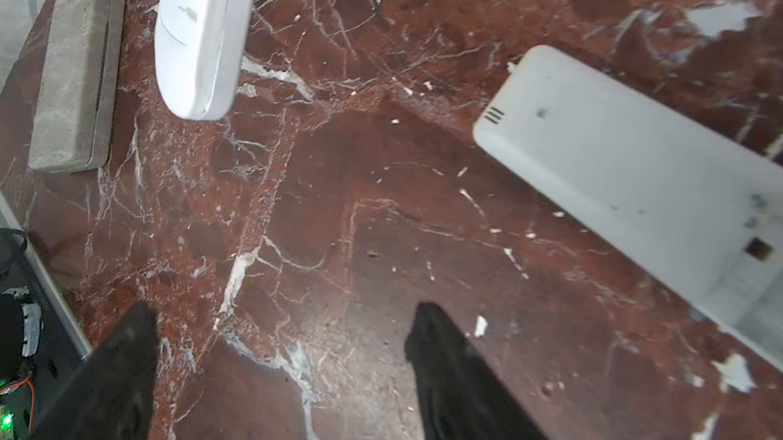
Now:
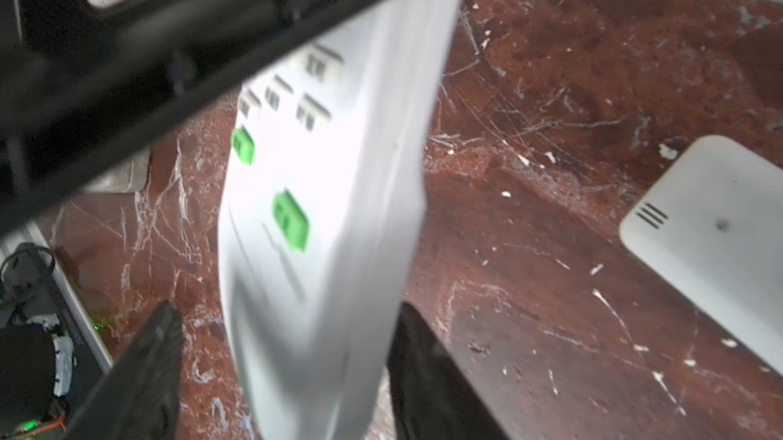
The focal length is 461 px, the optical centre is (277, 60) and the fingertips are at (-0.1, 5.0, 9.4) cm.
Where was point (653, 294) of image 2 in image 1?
[504, 185]
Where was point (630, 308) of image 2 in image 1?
[487, 199]
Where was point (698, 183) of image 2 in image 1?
[525, 83]
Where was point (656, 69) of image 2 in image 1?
[505, 3]
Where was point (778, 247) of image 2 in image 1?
[581, 124]
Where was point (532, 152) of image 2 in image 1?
[414, 84]
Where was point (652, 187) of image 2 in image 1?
[496, 94]
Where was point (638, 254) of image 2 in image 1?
[490, 152]
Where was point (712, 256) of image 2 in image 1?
[536, 139]
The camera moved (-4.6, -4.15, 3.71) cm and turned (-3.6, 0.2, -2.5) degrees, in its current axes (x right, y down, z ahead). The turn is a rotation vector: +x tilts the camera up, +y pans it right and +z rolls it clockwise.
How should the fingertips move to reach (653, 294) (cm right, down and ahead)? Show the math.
In image 1: (504, 185)
Lens distortion: small
Without the rotation = (504, 185) rotated by (3.6, -0.2, 2.5) degrees = (494, 164)
Disparity in x = 494 - 653 = -159 px
Pixels from centre = 494 - 277 = 217 px
Depth = (focal length · move right - pixels from centre · move ahead) / disparity = (461 · (-4.6) - 217 · 3.71) / (-159) = (-2120.6 - 805.07) / (-159) = -2925.67 / (-159) = 18.4 cm
Right of the camera ≈ 15.1 cm
Down from the camera ≈ 8.8 cm
Offset = (right, down, depth) - fingertips = (15.1, 8.8, 18.4) - (-0.1, 5.0, 9.4) = (15.2, 3.8, 9.0) cm
Would closing now pinch that exact spot? no
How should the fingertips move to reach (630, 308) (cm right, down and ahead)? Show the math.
In image 1: (487, 199)
Lens distortion: small
Without the rotation = (487, 199) rotated by (3.6, -0.2, 2.5) degrees = (476, 177)
Disparity in x = 476 - 630 = -154 px
Pixels from centre = 476 - 277 = 199 px
Depth = (focal length · move right - pixels from centre · move ahead) / disparity = (461 · (-4.6) - 199 · 3.71) / (-154) = (-2120.6 - 738.29) / (-154) = -2858.89 / (-154) = 18.6 cm
Right of the camera ≈ 14.3 cm
Down from the camera ≈ 9.4 cm
Offset = (right, down, depth) - fingertips = (14.3, 9.4, 18.6) - (-0.1, 5.0, 9.4) = (14.4, 4.4, 9.2) cm
Would closing now pinch that exact spot? no
